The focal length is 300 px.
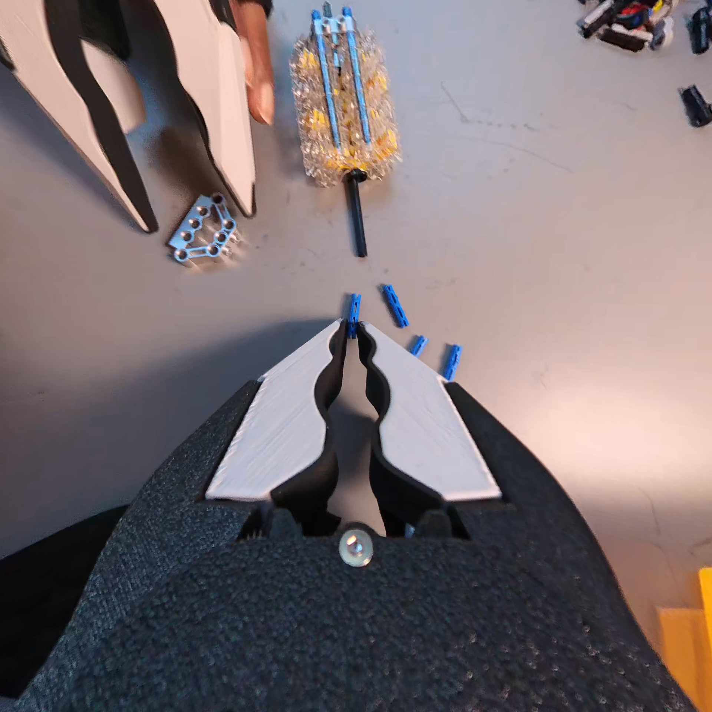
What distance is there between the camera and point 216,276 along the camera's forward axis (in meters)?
0.162

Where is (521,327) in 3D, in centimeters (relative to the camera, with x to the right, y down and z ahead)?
(8.8, -1.5, 15.9)

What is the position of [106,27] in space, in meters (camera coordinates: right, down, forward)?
(-0.118, -0.155, 0.141)

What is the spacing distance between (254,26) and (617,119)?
20.2 centimetres

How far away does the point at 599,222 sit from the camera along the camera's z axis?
0.166 meters

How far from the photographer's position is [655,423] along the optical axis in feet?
0.501

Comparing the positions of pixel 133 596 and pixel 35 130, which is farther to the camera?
pixel 35 130

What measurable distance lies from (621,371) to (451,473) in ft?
0.483

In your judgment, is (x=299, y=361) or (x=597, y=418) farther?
(x=597, y=418)

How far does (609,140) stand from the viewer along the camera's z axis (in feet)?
0.563

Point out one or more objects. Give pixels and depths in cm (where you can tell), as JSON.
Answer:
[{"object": "bristly clear-and-yellow roller", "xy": [345, 108]}, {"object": "black axle", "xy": [356, 216], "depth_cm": 16.2}, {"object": "short blue pin", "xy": [353, 308], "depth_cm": 15.7}]

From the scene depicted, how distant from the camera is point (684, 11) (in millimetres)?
181

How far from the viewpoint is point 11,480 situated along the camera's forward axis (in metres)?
0.149

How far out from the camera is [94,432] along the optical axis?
0.498 feet

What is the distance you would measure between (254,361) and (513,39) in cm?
24.4

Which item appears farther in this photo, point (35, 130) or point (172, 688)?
point (35, 130)

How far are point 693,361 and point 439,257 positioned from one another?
0.143 metres

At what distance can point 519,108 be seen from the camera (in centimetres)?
17.4
